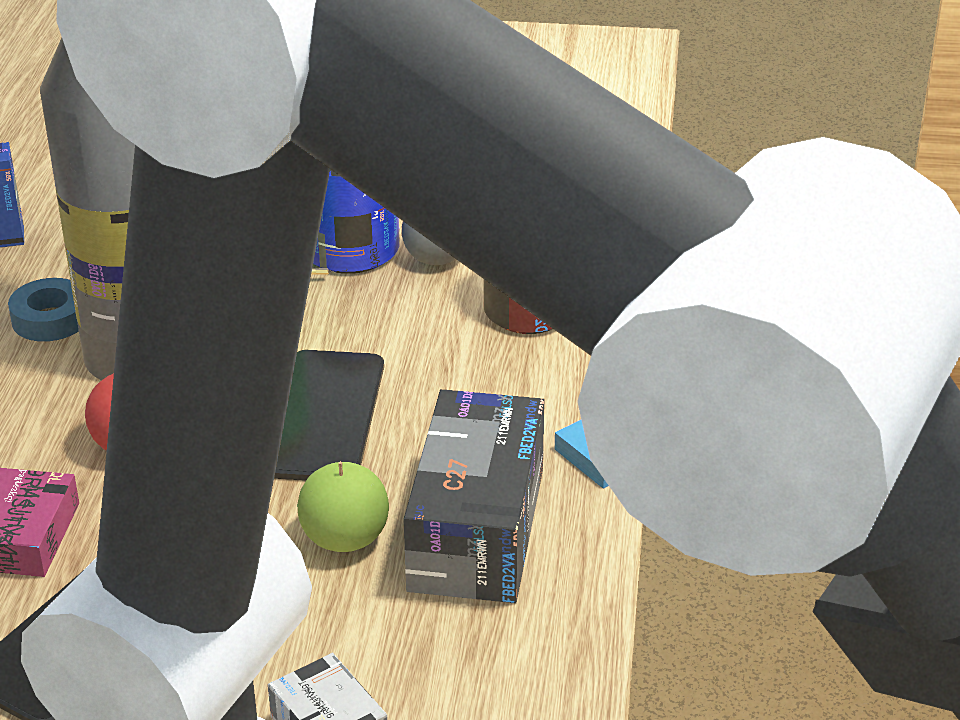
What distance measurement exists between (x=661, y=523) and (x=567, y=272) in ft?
0.294

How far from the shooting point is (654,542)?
93.57 inches

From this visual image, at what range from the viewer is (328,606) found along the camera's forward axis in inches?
48.28

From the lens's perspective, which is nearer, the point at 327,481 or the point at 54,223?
the point at 327,481

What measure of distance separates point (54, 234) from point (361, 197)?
28.4 centimetres

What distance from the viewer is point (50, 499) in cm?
127.0

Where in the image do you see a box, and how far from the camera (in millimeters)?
(475,496), 1214 millimeters

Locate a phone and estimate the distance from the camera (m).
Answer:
(328, 411), 1.379 m

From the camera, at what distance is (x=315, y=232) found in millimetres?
783

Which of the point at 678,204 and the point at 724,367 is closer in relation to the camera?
the point at 724,367

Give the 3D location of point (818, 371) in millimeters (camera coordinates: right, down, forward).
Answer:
(102, 3, 563)

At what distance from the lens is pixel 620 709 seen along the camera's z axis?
1153mm

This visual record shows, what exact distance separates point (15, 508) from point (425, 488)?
11.06 inches

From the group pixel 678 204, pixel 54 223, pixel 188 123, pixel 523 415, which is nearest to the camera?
pixel 678 204

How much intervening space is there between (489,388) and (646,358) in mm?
824

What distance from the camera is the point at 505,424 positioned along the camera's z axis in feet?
4.178

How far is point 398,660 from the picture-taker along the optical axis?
118.7 centimetres

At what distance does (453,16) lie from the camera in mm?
664

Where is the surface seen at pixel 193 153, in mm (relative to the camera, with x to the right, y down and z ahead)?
(-107, -77, 703)
